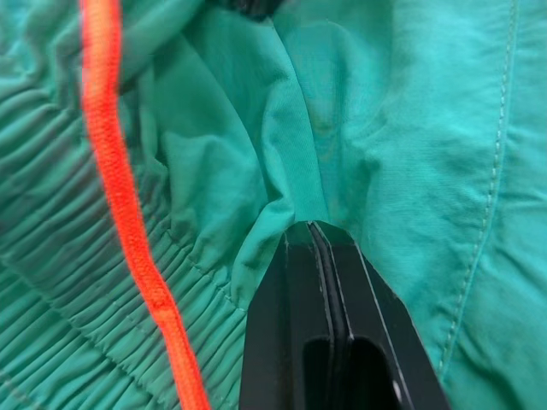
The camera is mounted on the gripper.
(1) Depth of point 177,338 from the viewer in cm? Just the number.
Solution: 7.9
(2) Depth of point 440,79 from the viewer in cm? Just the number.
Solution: 9.1
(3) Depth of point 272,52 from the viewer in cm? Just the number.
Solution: 10.3
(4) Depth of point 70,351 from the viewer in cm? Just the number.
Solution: 7.7
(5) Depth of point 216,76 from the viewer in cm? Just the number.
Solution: 10.3
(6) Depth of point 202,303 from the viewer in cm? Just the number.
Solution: 8.8
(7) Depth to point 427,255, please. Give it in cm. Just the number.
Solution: 8.4
